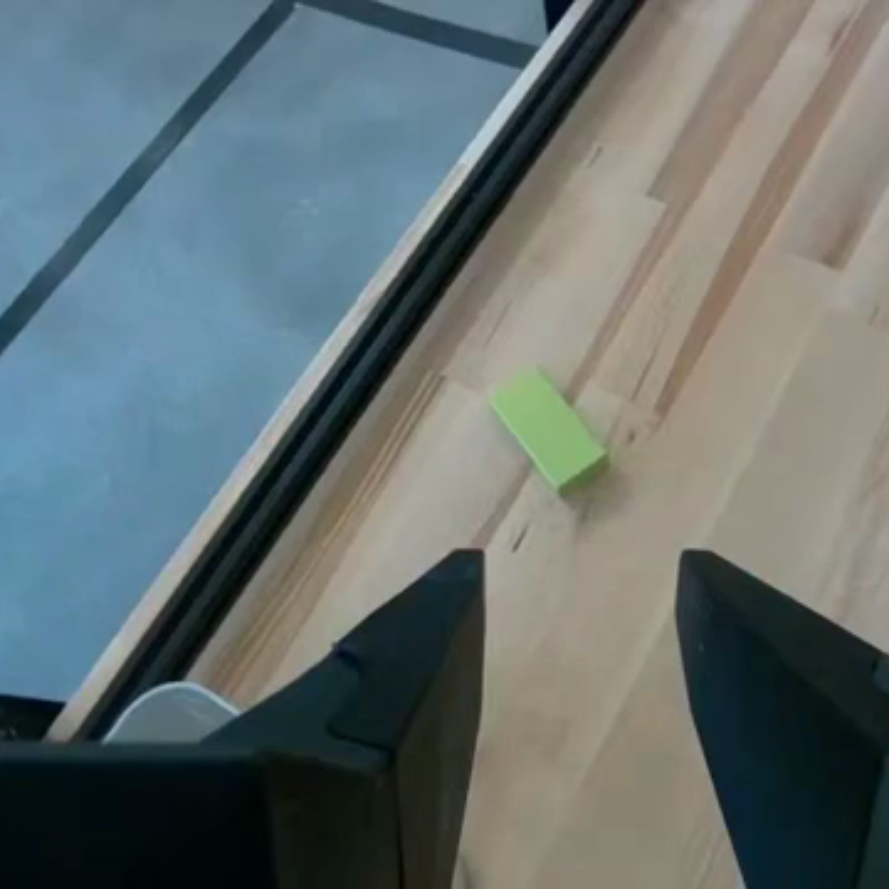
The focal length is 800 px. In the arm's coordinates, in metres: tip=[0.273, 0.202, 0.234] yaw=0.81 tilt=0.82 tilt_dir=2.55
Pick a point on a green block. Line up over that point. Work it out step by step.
Green block: at (569, 455)
Going straight down, the gripper lands at: (658, 757)
Error right in the image: about -0.031 m
Error up in the image: about 0.131 m
Image right, in the arm's axes = (cos(yaw), sin(yaw)) = (cos(0.81), sin(0.81)) = (0.689, 0.724)
Image up, in the arm's axes = (-sin(yaw), cos(yaw)) = (-0.724, 0.689)
Move = error right * image right + error up * image up = -0.031 * (0.689, 0.724) + 0.131 * (-0.724, 0.689) = (-0.116, 0.068) m
Target = tip + move = (0.273, 0.202) + (-0.116, 0.068) = (0.157, 0.270) m
Length of the move = sqrt((-0.116)^2 + 0.068^2) = 0.134 m
Lined up to begin with (within 0.02 m)? 0.134 >= 0.02, so no
